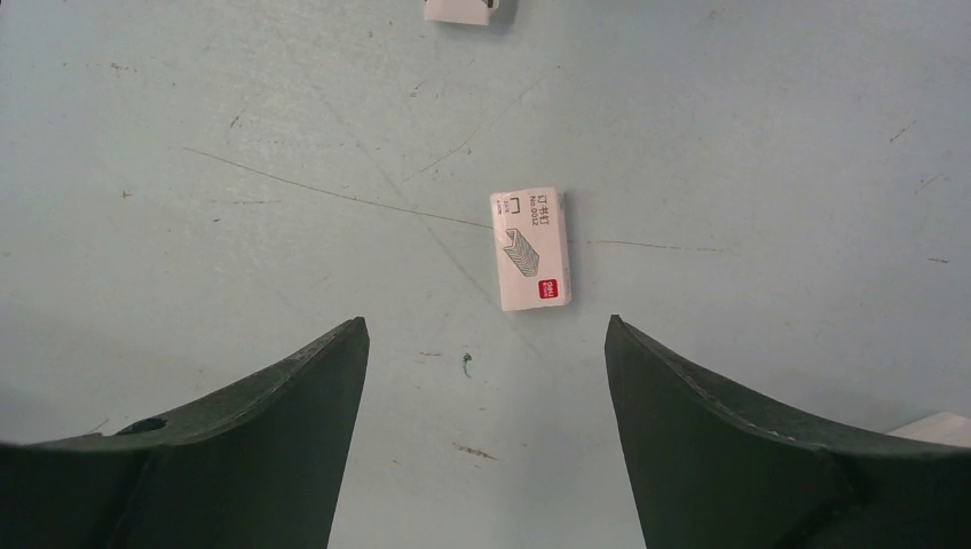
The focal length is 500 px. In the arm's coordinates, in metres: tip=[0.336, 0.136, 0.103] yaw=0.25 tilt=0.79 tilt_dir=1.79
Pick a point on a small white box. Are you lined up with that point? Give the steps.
Small white box: at (527, 211)
Where the gripper would land if lowered straight down: (479, 290)
Gap right in the image: about 0.021 m
Gap up in the image: about 0.038 m
Image right, in the arm's axes = (cos(yaw), sin(yaw)) = (cos(0.25), sin(0.25)) = (0.969, 0.247)
Image up, in the arm's axes = (-sin(yaw), cos(yaw)) = (-0.247, 0.969)
Move = gap right * image right + gap up * image up = 0.021 * (0.969, 0.247) + 0.038 * (-0.247, 0.969) = (0.011, 0.042) m
Goal = tip + move = (0.336, 0.136) + (0.011, 0.042) = (0.347, 0.178) m
Distance to move = sqrt(0.011^2 + 0.042^2) = 0.043 m
Lined up (within 0.02 m)? 0.043 >= 0.02, so no
